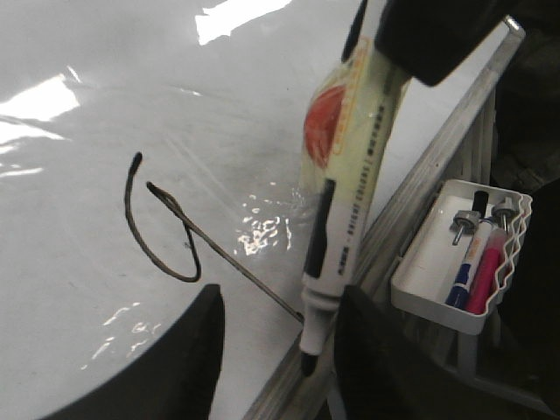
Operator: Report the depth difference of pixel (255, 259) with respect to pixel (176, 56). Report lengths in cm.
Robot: -3.2 cm
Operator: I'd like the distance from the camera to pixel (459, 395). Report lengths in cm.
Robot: 6.8 cm
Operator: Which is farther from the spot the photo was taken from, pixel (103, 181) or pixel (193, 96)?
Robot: pixel (193, 96)
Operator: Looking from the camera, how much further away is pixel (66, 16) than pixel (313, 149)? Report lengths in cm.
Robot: 7.9 cm
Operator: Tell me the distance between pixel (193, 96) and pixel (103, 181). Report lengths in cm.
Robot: 7.2 cm
